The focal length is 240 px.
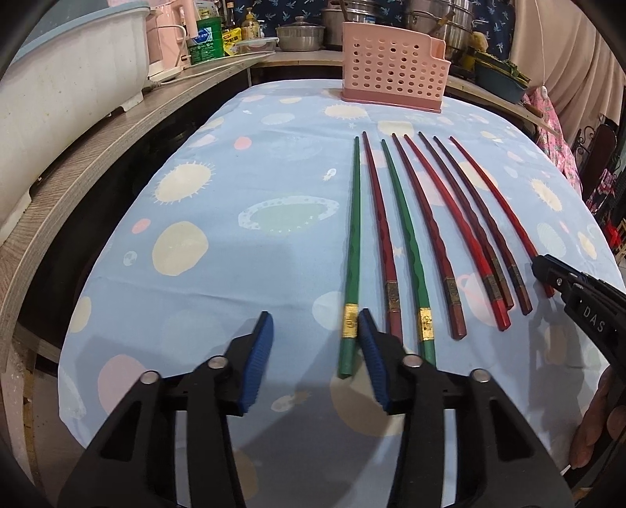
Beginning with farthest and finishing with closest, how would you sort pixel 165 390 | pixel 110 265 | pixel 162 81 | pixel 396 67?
pixel 162 81 > pixel 396 67 > pixel 110 265 > pixel 165 390

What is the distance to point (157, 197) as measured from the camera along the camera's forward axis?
198 mm

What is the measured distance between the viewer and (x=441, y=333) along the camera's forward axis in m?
0.119

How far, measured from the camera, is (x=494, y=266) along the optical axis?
5.54 inches

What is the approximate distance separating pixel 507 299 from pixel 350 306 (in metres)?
0.113

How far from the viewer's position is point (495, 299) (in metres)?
0.126

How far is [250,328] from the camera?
12.5 centimetres

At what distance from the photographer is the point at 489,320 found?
0.121 m

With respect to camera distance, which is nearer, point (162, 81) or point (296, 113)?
point (296, 113)

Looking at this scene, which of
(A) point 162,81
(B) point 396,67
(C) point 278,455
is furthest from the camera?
(A) point 162,81

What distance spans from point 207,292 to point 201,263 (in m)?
0.024

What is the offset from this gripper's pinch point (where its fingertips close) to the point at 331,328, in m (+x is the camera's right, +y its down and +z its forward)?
(0.010, 0.006, -0.005)

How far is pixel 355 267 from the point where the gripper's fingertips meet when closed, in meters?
0.040

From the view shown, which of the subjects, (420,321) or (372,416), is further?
(420,321)

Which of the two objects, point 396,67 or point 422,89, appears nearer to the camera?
point 396,67

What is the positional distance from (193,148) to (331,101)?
22.8 centimetres

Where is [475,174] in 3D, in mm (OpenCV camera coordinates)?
(183, -90, 217)

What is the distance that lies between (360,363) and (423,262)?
0.263 feet

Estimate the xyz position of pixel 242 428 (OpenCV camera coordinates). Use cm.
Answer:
(-3.5, 8.6, 9.2)

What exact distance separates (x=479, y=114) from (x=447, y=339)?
1.762 feet

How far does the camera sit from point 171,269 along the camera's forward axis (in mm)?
148

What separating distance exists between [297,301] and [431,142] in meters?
0.258

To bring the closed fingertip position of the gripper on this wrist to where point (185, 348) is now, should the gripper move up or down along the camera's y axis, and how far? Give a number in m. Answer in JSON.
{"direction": "down", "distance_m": 0.019}

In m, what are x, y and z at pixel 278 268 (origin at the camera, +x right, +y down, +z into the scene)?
(-0.022, 0.009, 0.149)

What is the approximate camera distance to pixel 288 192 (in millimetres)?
192

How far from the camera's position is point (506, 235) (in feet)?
0.535

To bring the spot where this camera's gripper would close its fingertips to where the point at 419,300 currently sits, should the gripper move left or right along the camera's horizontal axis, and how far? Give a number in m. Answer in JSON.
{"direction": "right", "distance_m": 0.063}
